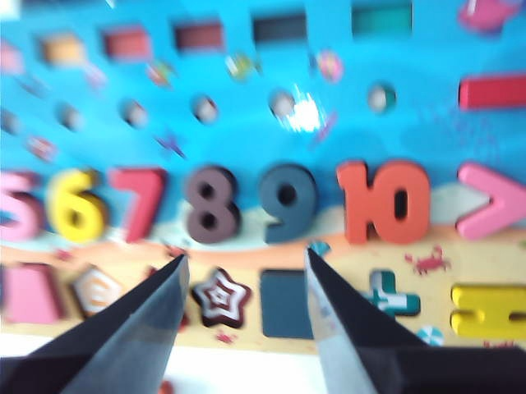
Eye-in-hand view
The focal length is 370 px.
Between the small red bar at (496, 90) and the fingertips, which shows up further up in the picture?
the small red bar at (496, 90)
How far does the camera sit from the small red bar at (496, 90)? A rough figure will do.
about 6 inches
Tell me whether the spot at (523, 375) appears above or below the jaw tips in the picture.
below
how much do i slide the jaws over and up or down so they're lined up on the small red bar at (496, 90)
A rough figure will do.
4 inches to the right; 2 inches up
